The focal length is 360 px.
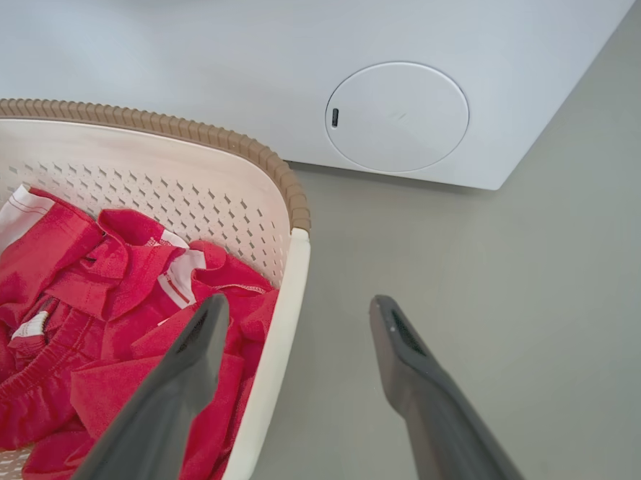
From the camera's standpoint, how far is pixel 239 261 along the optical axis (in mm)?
278

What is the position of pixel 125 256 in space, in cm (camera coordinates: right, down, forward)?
(-14.5, 1.2, 25.6)

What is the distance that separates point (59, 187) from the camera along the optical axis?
0.258 m

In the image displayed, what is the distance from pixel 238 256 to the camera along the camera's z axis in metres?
0.281

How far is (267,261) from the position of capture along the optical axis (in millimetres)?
271

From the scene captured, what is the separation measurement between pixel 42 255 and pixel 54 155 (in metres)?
0.074

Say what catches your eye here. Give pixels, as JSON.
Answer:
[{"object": "white washer", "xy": [191, 43]}, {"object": "round cover", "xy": [398, 118]}]

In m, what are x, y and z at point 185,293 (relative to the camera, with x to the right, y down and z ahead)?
(-0.102, 0.041, 0.262)

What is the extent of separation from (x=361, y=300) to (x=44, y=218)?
0.865ft

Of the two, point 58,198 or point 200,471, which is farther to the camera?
point 58,198

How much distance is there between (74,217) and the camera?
26.1 centimetres

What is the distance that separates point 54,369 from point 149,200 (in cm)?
13.6

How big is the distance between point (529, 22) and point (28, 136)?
0.305 meters

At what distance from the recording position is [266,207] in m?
0.224

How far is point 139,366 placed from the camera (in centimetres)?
19.9

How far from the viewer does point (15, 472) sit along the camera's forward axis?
7.70 inches

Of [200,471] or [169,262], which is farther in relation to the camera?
[169,262]
